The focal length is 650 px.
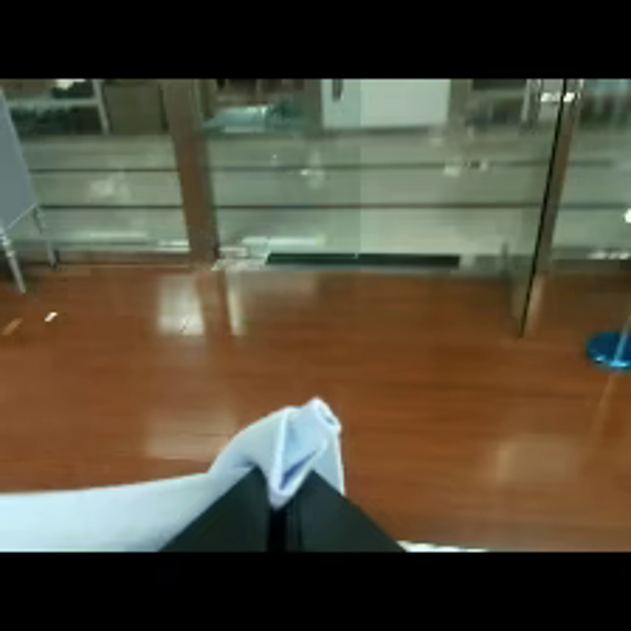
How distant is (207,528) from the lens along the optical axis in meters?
0.145

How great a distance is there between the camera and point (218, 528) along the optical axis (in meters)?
0.144
